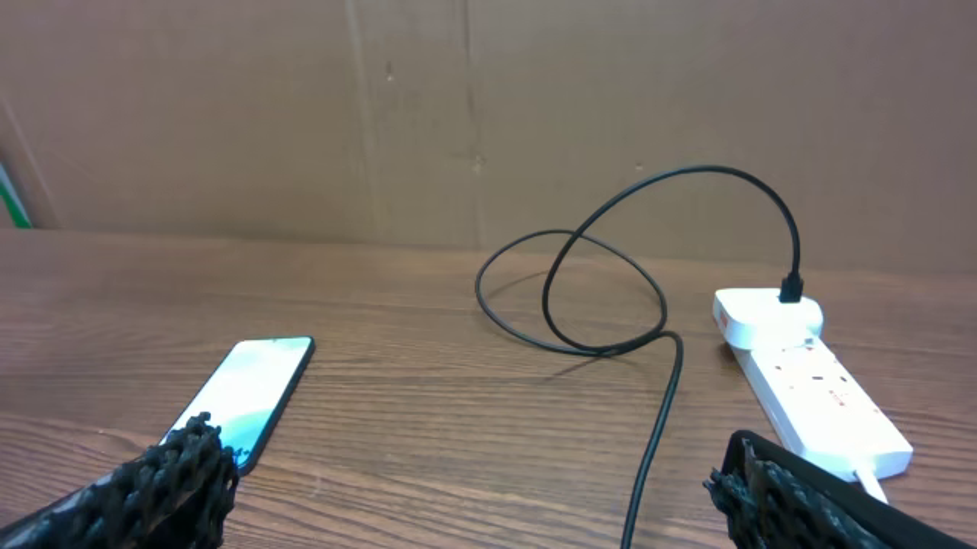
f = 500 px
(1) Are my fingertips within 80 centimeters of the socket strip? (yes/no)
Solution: yes
